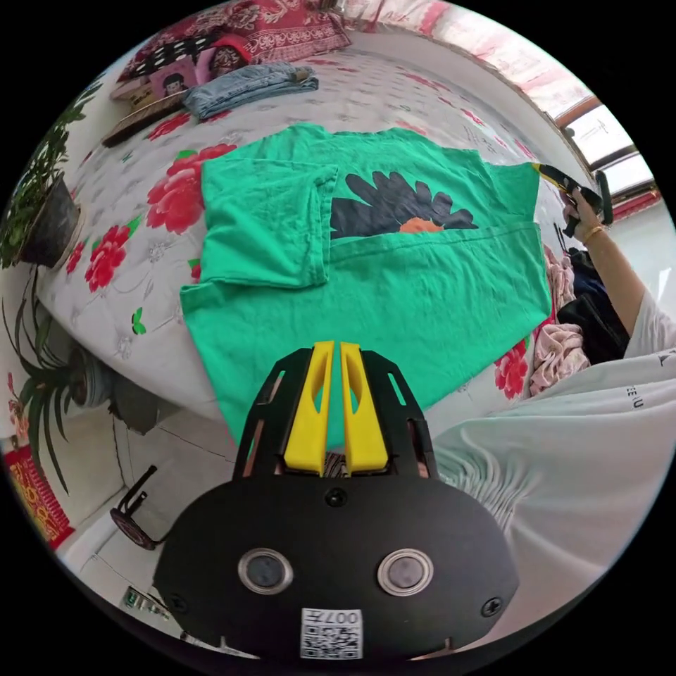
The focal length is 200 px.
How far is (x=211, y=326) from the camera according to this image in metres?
0.209

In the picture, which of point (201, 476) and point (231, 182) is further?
point (201, 476)

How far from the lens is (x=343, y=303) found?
0.254 m

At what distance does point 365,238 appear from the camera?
0.240 metres

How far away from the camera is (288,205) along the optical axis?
22.8cm

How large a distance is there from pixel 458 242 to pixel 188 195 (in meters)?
0.492

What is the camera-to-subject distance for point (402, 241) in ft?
0.826

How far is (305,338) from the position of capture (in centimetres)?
23.7

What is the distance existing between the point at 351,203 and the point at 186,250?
26.6 centimetres

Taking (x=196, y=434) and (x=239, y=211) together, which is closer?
(x=239, y=211)

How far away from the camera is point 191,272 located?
223 mm

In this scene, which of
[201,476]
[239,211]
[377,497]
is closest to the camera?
[377,497]

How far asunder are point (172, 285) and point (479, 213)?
592 mm

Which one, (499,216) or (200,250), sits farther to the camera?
(499,216)

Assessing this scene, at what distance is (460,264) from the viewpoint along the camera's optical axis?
29.5 centimetres

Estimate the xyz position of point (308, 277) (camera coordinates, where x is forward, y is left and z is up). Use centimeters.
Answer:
(23.1, 3.9, 8.0)

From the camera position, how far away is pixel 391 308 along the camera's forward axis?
265 millimetres

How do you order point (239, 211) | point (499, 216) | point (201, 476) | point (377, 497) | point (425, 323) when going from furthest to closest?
point (201, 476)
point (499, 216)
point (425, 323)
point (239, 211)
point (377, 497)

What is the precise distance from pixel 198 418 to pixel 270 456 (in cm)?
136.6

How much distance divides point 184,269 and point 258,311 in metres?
0.141

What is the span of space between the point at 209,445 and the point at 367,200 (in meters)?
1.470

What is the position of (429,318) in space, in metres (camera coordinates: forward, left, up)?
(0.277, -0.132, 0.036)

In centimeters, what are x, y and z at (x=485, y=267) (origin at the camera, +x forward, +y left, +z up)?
(30.9, -28.4, 14.6)
